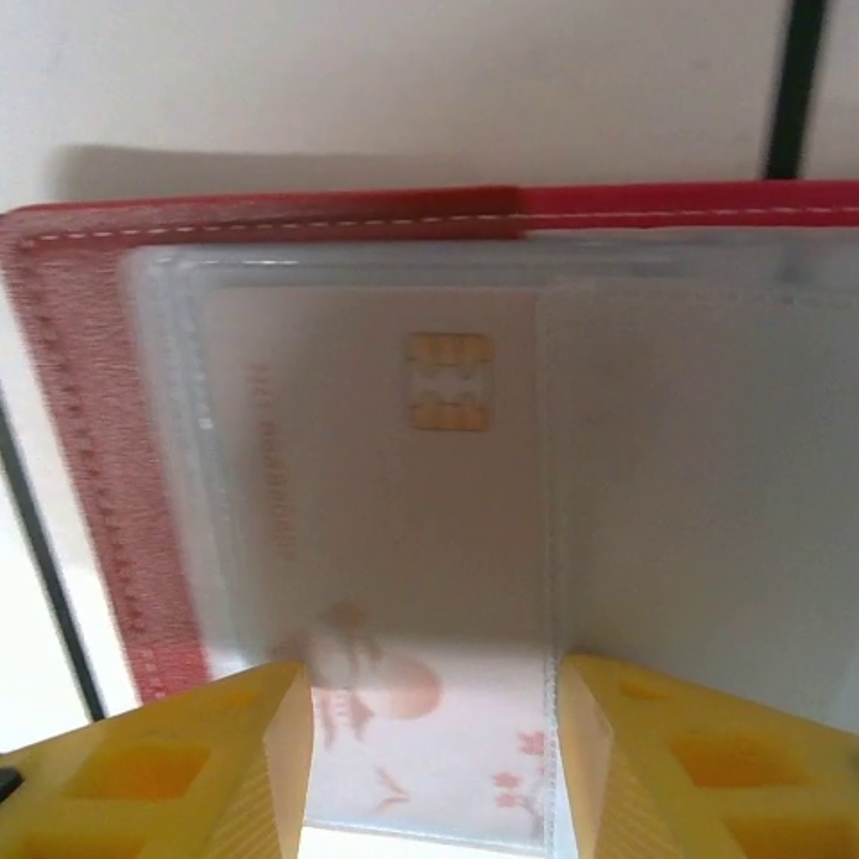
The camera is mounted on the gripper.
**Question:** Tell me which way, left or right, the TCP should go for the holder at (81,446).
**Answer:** Hmm, left.

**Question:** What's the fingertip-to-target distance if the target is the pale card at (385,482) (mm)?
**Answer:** Something like 31 millimeters.

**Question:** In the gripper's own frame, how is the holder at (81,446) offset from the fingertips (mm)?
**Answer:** It's 47 millimeters left, 29 millimeters up and 15 millimeters forward in the gripper's frame.

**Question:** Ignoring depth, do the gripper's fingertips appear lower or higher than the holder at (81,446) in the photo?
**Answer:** In the photo, the gripper's fingertips appear lower than the holder at (81,446).

